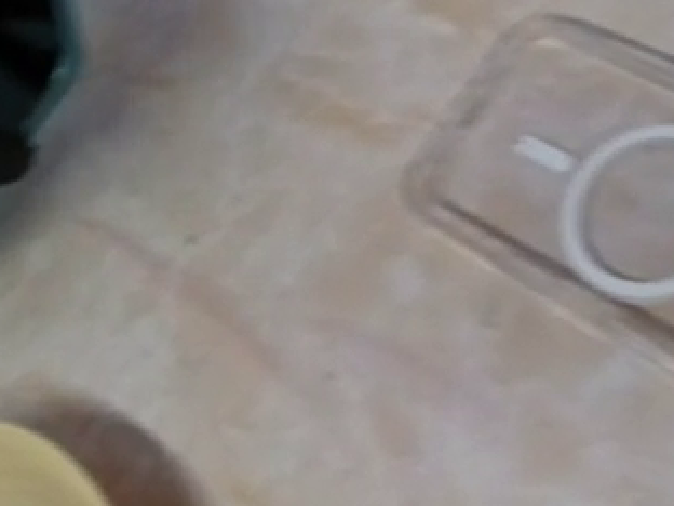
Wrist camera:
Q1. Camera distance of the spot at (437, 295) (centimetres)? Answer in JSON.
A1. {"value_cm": 33}

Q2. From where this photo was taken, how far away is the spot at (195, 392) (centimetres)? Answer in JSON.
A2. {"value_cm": 37}

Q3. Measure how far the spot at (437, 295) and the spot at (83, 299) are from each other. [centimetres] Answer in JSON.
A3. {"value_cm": 15}

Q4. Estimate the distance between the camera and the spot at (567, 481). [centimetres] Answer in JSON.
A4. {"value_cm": 29}

